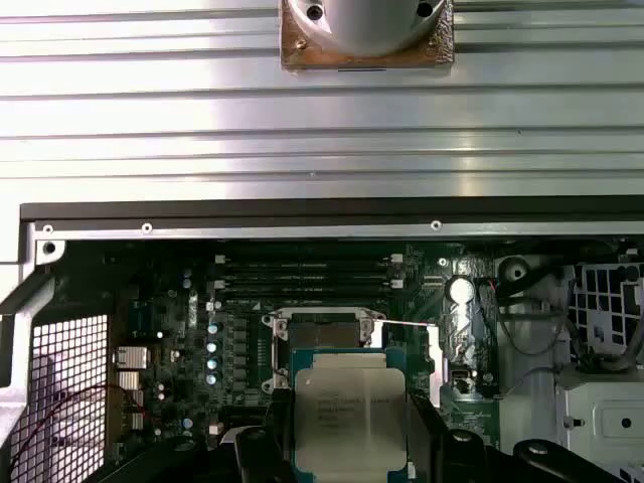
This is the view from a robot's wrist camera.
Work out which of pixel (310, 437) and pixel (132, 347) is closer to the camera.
pixel (310, 437)
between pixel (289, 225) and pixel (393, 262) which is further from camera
pixel (393, 262)
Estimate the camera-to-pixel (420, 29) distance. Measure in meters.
about 0.347 meters
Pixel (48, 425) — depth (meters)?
about 0.239 meters
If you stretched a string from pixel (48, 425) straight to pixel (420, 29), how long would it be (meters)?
about 0.405 meters
